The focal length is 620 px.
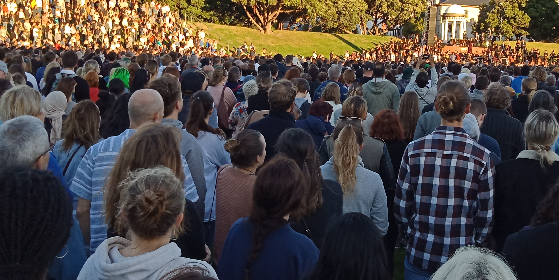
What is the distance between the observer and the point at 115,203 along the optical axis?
3188 millimetres

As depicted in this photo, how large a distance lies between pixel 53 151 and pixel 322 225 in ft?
6.97

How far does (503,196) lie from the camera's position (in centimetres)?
397

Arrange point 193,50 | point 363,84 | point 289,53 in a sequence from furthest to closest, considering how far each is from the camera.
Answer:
1. point 289,53
2. point 193,50
3. point 363,84

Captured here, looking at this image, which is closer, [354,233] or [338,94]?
[354,233]

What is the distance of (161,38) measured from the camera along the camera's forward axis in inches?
1317

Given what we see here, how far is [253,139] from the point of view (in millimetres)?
3837

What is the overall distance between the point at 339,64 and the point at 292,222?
8.50 m

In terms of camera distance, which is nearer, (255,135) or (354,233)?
(354,233)

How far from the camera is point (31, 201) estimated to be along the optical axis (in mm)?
1971

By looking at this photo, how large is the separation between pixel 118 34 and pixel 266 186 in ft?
101

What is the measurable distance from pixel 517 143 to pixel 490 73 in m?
5.31

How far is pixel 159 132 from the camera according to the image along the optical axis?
3.28 metres

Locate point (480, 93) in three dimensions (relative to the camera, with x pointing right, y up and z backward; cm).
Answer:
(262, 61, -799)

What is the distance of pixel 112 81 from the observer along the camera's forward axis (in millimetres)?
7241

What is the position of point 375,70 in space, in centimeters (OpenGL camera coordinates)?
(161, 117, -1030)

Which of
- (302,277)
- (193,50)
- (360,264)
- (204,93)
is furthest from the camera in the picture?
(193,50)

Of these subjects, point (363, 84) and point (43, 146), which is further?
point (363, 84)

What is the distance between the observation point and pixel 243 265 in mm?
2830

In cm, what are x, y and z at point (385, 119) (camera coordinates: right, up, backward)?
(92, 17, -533)

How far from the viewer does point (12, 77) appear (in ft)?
23.6

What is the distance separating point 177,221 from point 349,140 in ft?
6.01

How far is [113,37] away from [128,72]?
2277 centimetres
